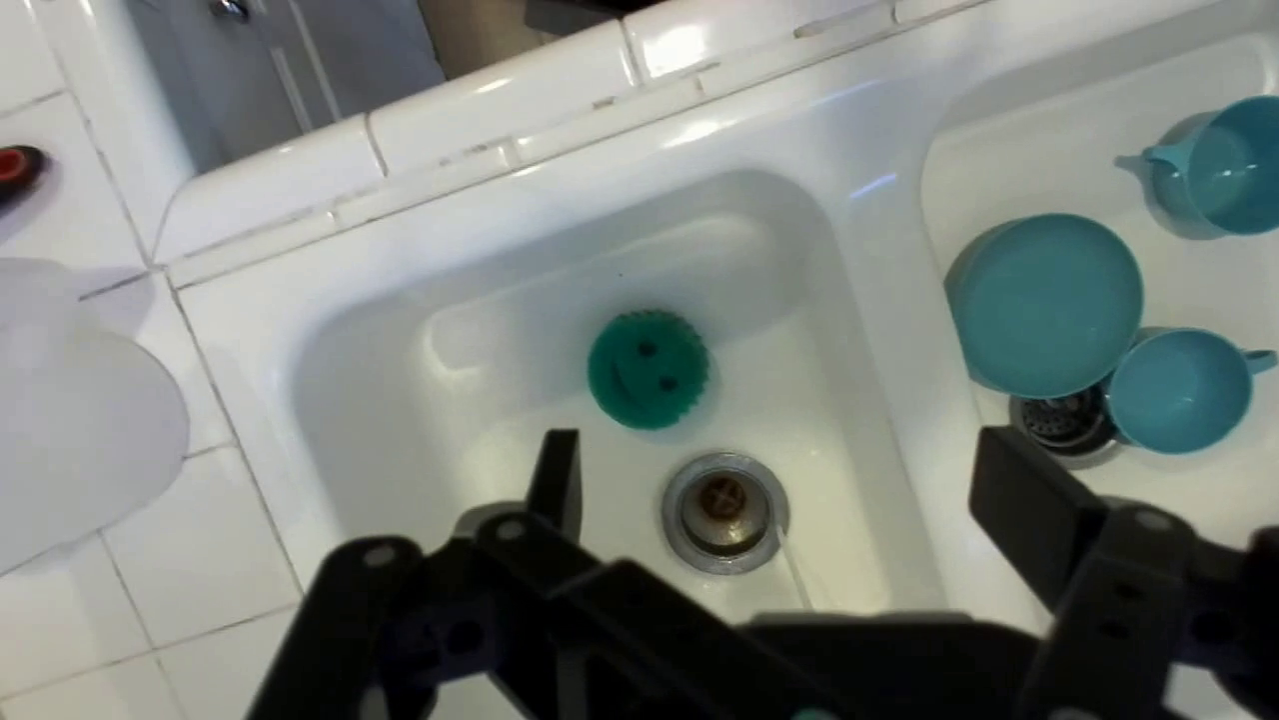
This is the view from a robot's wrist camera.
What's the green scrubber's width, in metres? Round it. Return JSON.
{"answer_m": 0.10}
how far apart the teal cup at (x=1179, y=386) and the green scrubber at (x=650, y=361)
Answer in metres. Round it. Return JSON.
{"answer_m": 0.42}
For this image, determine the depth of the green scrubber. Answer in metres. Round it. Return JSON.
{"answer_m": 0.59}
